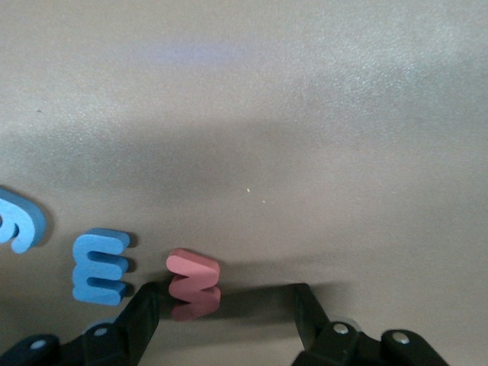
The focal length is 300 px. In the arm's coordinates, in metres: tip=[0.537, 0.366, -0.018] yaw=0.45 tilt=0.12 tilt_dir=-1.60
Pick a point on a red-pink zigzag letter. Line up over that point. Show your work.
Red-pink zigzag letter: at (194, 284)
Going straight down, the gripper lands at: (226, 291)
Gap right in the picture ~ -0.013 m
Gap up in the picture ~ 0.016 m
Picture right, in the arm's axes = (cos(yaw), sin(yaw)) = (cos(0.45), sin(0.45)) = (0.900, 0.435)
Picture up, in the arm's axes = (-sin(yaw), cos(yaw)) = (-0.435, 0.900)
Move = gap right * picture right + gap up * picture up = -0.013 * (0.900, 0.435) + 0.016 * (-0.435, 0.900) = (-0.019, 0.009) m
Target = tip + move = (0.537, 0.366) + (-0.019, 0.009) = (0.518, 0.375) m
Distance to move = sqrt((-0.019)**2 + 0.009**2) = 0.021 m
Already lined up (within 0.02 m)? 0.021 >= 0.02, so no
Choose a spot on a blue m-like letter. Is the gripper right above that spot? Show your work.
Blue m-like letter: at (98, 264)
Going straight down, the gripper lands at: (226, 291)
Gap right in the picture ~ -0.058 m
Gap up in the picture ~ 0.026 m
Picture right, in the arm's axes = (cos(yaw), sin(yaw)) = (cos(0.45), sin(0.45)) = (0.900, 0.435)
Picture up, in the arm's axes = (-sin(yaw), cos(yaw)) = (-0.435, 0.900)
Move = gap right * picture right + gap up * picture up = -0.058 * (0.900, 0.435) + 0.026 * (-0.435, 0.900) = (-0.064, -0.002) m
Target = tip + move = (0.537, 0.366) + (-0.064, -0.002) = (0.473, 0.364) m
Distance to move = sqrt((-0.064)**2 + (-0.002)**2) = 0.064 m
Lined up (within 0.02 m)? 0.064 >= 0.02, so no
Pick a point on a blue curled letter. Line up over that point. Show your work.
Blue curled letter: at (20, 221)
Going straight down, the gripper lands at: (226, 291)
Gap right in the picture ~ -0.094 m
Gap up in the picture ~ 0.047 m
Picture right, in the arm's axes = (cos(yaw), sin(yaw)) = (cos(0.45), sin(0.45)) = (0.900, 0.435)
Picture up, in the arm's axes = (-sin(yaw), cos(yaw)) = (-0.435, 0.900)
Move = gap right * picture right + gap up * picture up = -0.094 * (0.900, 0.435) + 0.047 * (-0.435, 0.900) = (-0.105, 0.001) m
Target = tip + move = (0.537, 0.366) + (-0.105, 0.001) = (0.432, 0.367) m
Distance to move = sqrt((-0.105)**2 + 0.001**2) = 0.105 m
Already lined up (within 0.02 m)? 0.105 >= 0.02, so no
